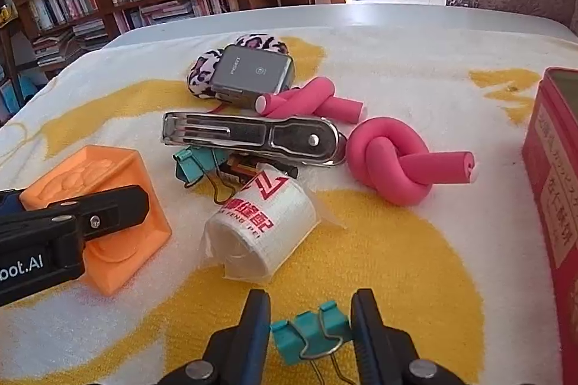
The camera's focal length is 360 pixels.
Suppose the image is mirrored top-to-bottom; is the white roll near (257,229) then positioned lower in it than the metal clip near (297,139)?
Answer:
no
Scanning the photo from top to bottom, do you reach the metal clip near (297,139) after the white roll near (257,229)?
Answer:
no
